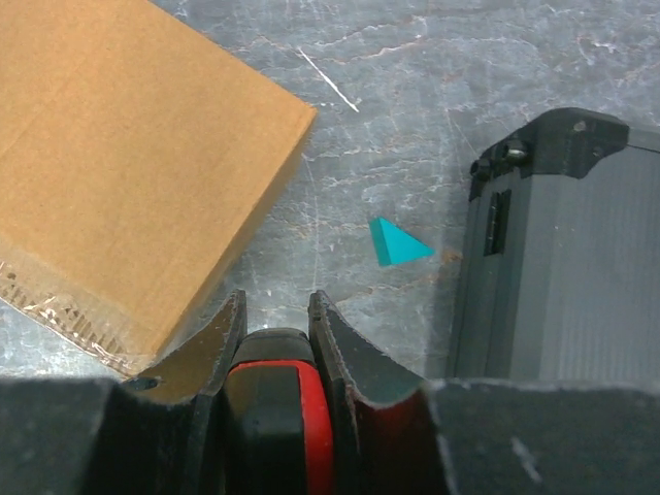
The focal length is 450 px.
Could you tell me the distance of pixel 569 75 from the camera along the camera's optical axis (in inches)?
15.92

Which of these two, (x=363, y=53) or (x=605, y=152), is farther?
(x=363, y=53)

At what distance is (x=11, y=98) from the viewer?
196 mm

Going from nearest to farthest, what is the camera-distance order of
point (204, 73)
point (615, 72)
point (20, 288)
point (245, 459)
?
point (245, 459) → point (20, 288) → point (204, 73) → point (615, 72)

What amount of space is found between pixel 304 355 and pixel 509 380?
0.197m

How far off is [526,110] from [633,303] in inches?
7.53

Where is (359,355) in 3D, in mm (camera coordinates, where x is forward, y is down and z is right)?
(92, 22, 6)

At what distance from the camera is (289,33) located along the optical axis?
1.147ft

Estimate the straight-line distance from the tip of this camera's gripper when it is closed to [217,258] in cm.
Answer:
6.9

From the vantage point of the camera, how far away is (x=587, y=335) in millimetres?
259

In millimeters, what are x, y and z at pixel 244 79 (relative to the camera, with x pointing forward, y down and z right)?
(221, -85, -43)

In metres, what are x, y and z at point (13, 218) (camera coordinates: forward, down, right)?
(0.187, -0.013, -0.143)

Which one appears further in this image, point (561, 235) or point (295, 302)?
point (295, 302)

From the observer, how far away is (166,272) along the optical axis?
19.9 cm

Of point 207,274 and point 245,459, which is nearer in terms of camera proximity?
point 245,459

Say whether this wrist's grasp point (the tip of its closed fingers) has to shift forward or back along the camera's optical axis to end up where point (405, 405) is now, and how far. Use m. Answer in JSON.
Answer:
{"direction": "back", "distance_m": 0.105}

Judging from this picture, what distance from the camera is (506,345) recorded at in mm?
268

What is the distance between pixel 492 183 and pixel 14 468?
334mm

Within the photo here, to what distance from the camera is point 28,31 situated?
0.203 meters

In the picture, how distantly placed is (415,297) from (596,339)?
4.75 inches

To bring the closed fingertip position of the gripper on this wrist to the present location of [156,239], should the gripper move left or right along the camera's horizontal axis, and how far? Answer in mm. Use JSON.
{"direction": "left", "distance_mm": 64}

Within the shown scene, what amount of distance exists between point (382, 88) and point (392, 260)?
0.143 m

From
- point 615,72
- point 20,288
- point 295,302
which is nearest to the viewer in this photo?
point 20,288

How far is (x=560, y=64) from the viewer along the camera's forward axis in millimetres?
404

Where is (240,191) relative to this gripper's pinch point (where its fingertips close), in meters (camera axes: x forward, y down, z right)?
(0.064, -0.044, -0.027)

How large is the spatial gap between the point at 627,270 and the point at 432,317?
127 mm

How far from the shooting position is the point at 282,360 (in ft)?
0.298
